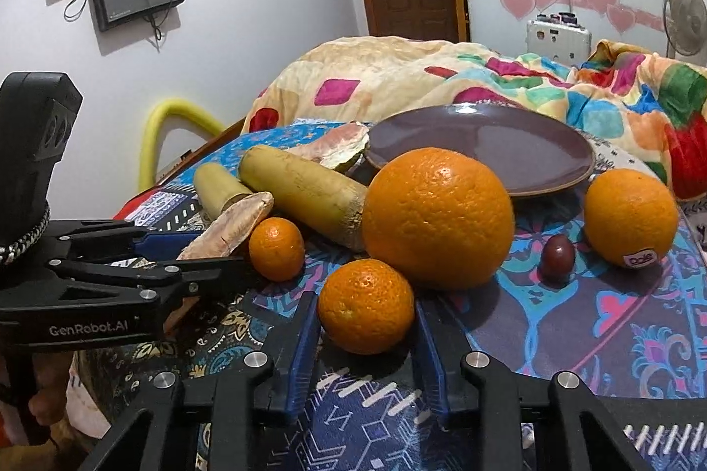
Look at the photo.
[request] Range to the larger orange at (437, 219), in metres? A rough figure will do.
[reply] around 0.10m
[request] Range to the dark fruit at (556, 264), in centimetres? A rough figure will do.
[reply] around 13cm
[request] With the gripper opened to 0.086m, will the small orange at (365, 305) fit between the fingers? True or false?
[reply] true
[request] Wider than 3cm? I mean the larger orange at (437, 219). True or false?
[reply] true
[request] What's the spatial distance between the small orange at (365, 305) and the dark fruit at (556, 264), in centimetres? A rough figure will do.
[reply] around 10cm
